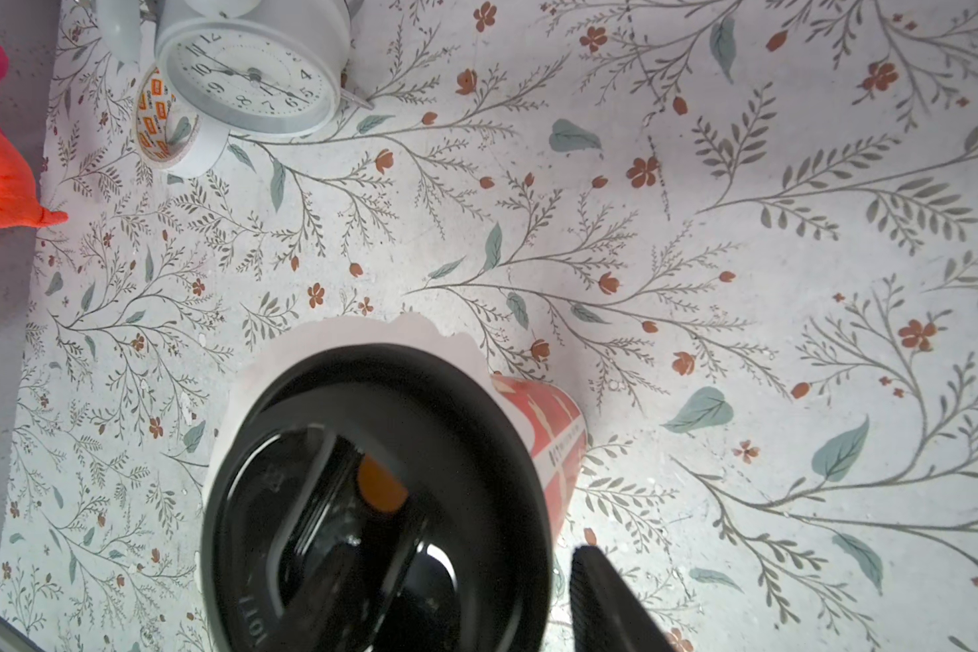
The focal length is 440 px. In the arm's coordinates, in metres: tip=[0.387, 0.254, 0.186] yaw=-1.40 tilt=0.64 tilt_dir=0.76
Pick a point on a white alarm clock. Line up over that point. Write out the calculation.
White alarm clock: at (252, 41)
Spot straight below the gripper: (469, 572)
Gap right in the image: about -0.161 m
Gap up in the image: about 0.200 m
Image right, in the arm's axes = (cos(yaw), sin(yaw)) = (cos(-1.40), sin(-1.40)) = (0.170, -0.985)
Image up, in the arm's axes = (-sin(yaw), cos(yaw)) = (0.985, 0.170)
Move = gap right * image right + gap up * image up = -0.161 * (0.170, -0.985) + 0.200 * (0.985, 0.170) = (0.170, 0.193) m
Target = tip + move = (0.387, 0.254) + (0.170, 0.193) = (0.557, 0.447) m
Length of the move = sqrt(0.170^2 + 0.193^2) = 0.257 m
Lined up already (within 0.02 m)? 0.257 >= 0.02, so no
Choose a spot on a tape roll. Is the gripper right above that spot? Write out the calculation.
Tape roll: at (195, 132)
Spot straight below the gripper: (469, 572)
Gap right in the image: about -0.301 m
Gap up in the image: about 0.205 m
Image right, in the arm's axes = (cos(yaw), sin(yaw)) = (cos(-1.40), sin(-1.40)) = (0.170, -0.985)
Image up, in the arm's axes = (-sin(yaw), cos(yaw)) = (0.985, 0.170)
Move = gap right * image right + gap up * image up = -0.301 * (0.170, -0.985) + 0.205 * (0.985, 0.170) = (0.151, 0.331) m
Target = tip + move = (0.387, 0.254) + (0.151, 0.331) = (0.538, 0.585) m
Length of the move = sqrt(0.151^2 + 0.331^2) = 0.364 m
Lined up (within 0.02 m)? 0.364 >= 0.02, so no
